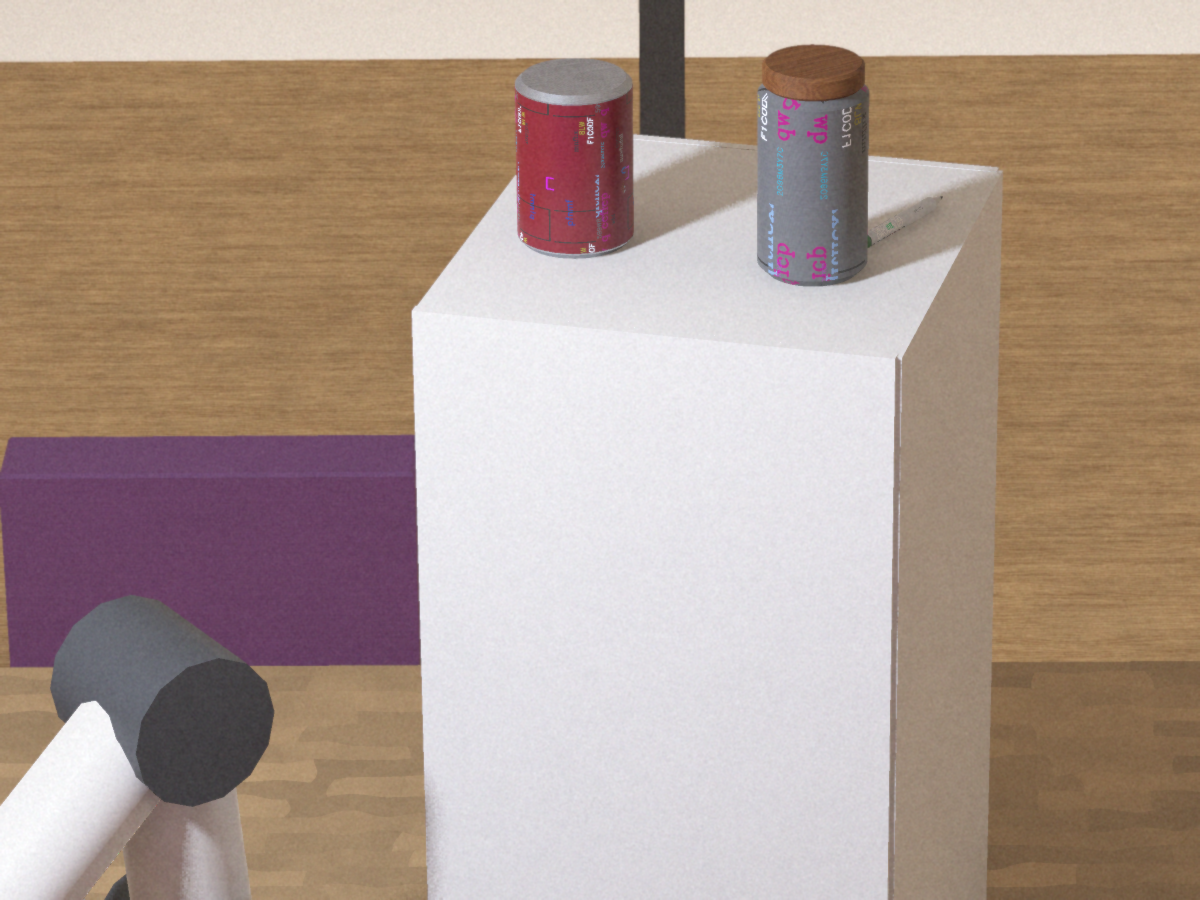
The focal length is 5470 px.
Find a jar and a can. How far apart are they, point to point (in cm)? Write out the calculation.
Jar: at (812, 165), depth: about 336.0 cm
Can: at (574, 158), depth: about 341.2 cm
Offset in the image plane: about 14.7 cm
Depth offset = 341.2 - 336.0 = 5.2 cm
Straight-line distance = sqrt(offset in the image plane^2 + depth offset^2) = sqrt(14.7^2 + 5.2^2) = 15.6 cm
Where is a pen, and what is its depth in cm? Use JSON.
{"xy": [902, 219], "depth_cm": 347.8}
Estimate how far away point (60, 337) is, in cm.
680.1
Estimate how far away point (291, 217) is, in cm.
714.8
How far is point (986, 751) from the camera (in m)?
3.740
